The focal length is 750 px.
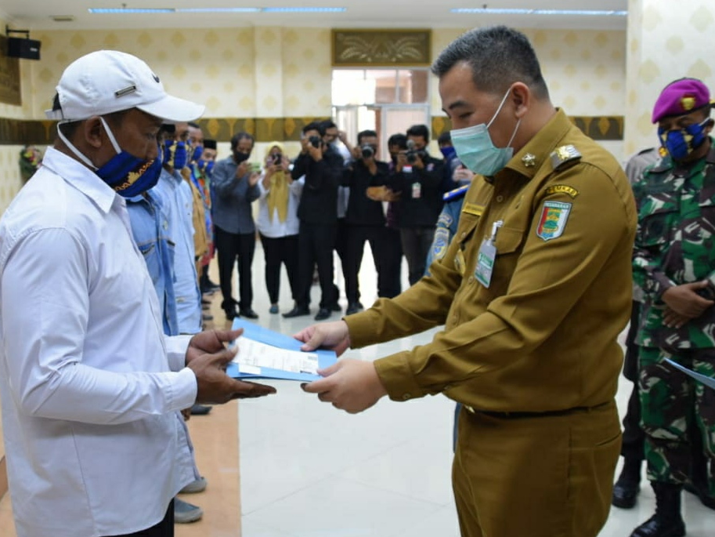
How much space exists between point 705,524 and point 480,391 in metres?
1.97

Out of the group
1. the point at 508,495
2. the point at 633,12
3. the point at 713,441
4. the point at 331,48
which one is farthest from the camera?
the point at 331,48

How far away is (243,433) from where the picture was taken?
3.89 m

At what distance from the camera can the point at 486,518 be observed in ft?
5.14

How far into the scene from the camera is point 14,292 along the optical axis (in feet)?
4.09

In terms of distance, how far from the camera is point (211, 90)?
13.2 meters

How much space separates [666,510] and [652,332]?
67 centimetres

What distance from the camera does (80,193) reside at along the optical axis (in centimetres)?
138

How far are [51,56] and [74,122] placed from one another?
1282 cm

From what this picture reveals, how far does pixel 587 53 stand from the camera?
550 inches

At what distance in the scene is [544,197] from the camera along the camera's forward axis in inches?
58.1

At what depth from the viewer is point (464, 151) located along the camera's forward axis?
5.33 feet

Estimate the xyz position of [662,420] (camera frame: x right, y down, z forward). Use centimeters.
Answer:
(109, 55, 274)

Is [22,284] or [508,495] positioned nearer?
[22,284]

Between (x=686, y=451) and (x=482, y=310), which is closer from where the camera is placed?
(x=482, y=310)

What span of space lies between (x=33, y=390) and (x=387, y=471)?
2383 mm

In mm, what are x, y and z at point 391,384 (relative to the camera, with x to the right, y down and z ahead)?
(66, 229, 1489)

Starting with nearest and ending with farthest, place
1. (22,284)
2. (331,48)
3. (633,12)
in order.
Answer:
(22,284) → (633,12) → (331,48)

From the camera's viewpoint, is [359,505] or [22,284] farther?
[359,505]

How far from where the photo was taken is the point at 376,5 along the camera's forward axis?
1177cm

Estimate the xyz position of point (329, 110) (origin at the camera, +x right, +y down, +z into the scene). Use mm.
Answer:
(-506, -2811, 13428)

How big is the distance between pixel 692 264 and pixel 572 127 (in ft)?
4.30

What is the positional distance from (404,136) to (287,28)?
728cm
